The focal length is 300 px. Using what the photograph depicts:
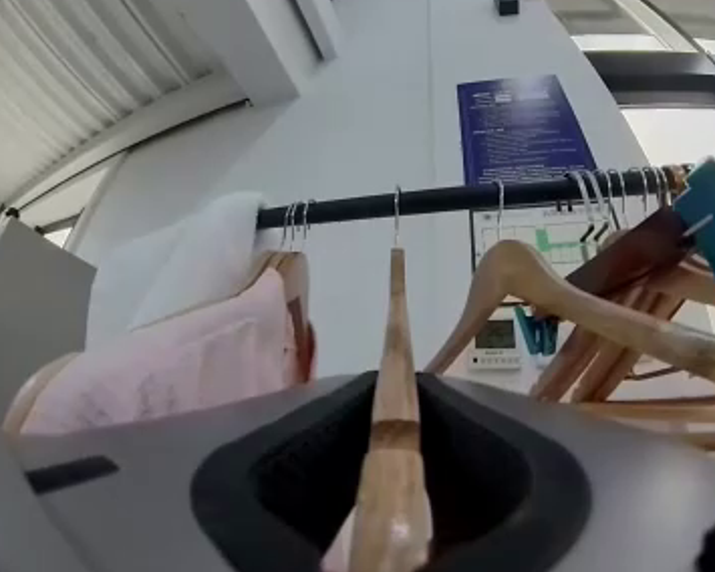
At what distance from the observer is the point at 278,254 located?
0.920 ft

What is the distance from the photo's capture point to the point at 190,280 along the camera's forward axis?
27.6 cm

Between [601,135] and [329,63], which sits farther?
[329,63]

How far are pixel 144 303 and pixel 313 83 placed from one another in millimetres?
1135

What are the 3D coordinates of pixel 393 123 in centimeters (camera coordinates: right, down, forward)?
(9.8, -46.1, 78.2)

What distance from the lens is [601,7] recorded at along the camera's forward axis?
1.154 metres

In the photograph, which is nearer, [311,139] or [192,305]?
[192,305]

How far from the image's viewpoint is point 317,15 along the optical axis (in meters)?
0.932

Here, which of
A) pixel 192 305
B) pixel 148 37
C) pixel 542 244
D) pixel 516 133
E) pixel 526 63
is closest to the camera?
pixel 192 305

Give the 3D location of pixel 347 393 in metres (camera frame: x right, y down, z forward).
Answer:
(-0.003, 0.034, 0.097)

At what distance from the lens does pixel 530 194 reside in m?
0.239

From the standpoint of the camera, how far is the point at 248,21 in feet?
2.503

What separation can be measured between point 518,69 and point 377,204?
0.799m

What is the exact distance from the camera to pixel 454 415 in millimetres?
83

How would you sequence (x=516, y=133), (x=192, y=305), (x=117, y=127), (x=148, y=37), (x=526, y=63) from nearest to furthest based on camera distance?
(x=192, y=305) → (x=516, y=133) → (x=526, y=63) → (x=148, y=37) → (x=117, y=127)

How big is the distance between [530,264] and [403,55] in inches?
43.14

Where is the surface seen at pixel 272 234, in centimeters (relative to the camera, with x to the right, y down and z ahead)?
(-10.2, -5.9, 35.7)

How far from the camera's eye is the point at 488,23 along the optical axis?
811mm

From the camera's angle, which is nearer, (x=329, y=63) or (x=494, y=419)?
(x=494, y=419)

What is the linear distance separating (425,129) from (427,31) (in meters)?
0.633

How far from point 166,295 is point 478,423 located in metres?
0.282

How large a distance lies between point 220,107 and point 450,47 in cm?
105.8

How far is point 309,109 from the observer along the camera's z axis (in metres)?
0.975
